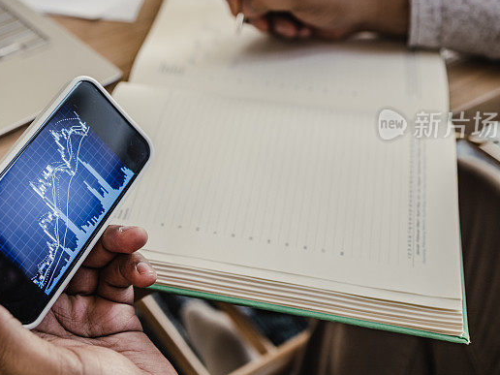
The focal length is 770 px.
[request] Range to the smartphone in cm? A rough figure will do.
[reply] Approximately 45 cm.
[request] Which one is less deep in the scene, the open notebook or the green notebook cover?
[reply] The green notebook cover is the nearer one.
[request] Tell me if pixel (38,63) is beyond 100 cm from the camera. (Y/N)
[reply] N
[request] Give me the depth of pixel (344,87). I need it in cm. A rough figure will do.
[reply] 62 cm from the camera.
